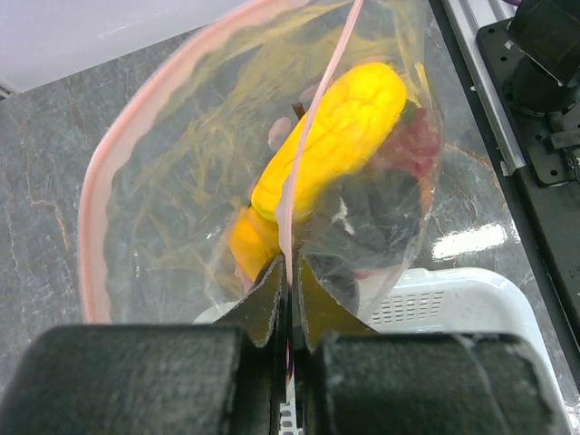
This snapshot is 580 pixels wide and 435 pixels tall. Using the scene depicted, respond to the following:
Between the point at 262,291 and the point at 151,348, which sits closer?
the point at 151,348

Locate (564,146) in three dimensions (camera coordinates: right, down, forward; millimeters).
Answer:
(267, -72, 348)

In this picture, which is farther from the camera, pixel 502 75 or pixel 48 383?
pixel 502 75

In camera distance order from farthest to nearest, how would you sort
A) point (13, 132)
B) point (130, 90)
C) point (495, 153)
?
point (13, 132)
point (130, 90)
point (495, 153)

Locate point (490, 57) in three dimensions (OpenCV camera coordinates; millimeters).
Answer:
(220, -182, 395)

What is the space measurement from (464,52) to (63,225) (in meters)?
0.565

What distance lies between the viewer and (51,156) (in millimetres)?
528

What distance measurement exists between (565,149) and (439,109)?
0.128 metres

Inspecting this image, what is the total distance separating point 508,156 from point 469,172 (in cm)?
4.4

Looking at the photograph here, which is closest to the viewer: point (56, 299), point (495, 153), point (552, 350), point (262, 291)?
point (262, 291)

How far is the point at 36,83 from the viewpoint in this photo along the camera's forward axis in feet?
2.005

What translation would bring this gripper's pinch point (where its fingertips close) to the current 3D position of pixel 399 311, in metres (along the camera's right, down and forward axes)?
(0.093, 0.063, 0.163)

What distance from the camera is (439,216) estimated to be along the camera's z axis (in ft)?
1.218

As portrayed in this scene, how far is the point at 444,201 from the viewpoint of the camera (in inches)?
14.72

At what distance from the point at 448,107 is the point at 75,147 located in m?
0.513

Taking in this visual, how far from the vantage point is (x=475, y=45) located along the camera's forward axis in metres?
0.411

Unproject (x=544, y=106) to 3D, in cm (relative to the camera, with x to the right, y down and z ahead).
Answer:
(24.8, -11.2, 34.9)

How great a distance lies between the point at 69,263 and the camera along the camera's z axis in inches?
18.45

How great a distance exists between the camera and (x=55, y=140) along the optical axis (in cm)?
53.4

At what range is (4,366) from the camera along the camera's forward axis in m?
0.451

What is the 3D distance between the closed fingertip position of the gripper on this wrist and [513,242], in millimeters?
294

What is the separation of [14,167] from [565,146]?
72.5cm

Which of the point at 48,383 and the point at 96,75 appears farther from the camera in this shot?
the point at 96,75

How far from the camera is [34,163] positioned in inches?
20.92

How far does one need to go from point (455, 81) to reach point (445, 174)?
0.379 ft

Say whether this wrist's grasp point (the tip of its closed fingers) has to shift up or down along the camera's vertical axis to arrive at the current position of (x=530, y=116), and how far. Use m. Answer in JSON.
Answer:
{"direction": "up", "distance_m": 0.126}

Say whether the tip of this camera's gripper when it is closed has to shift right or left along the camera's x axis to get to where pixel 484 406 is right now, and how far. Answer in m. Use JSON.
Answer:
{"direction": "right", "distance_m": 0.018}
